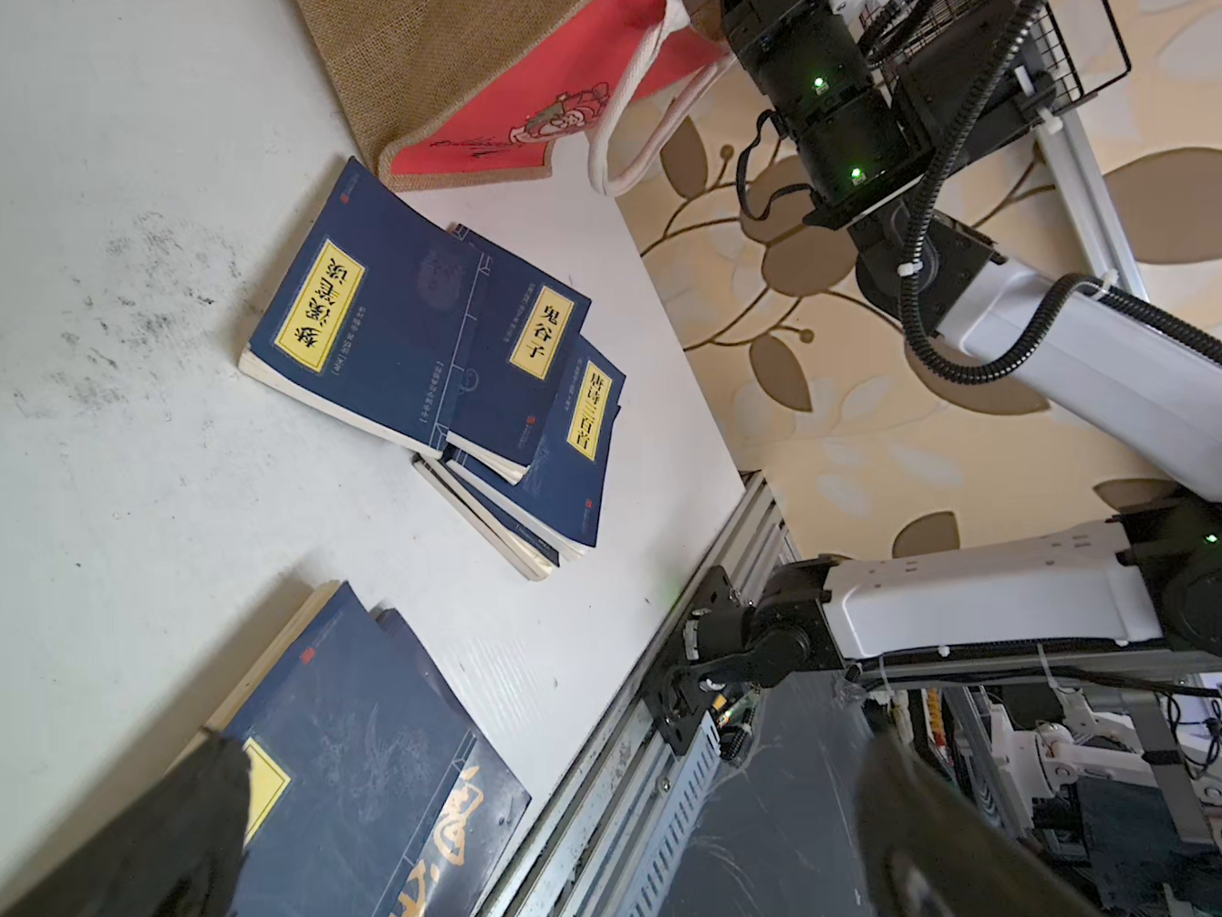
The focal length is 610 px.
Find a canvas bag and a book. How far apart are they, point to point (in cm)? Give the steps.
Canvas bag: pixel (491, 12), depth: about 38.6 cm
Book: pixel (357, 347), depth: about 38.7 cm
Offset across the image: about 21.6 cm
Depth offset = 38.7 - 38.6 = 0.1 cm
Distance = sqrt(offset across the image^2 + depth offset^2) = sqrt(21.6^2 + 0.1^2) = 21.6 cm
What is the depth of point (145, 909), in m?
0.072
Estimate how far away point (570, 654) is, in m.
0.474
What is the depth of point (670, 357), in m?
0.736
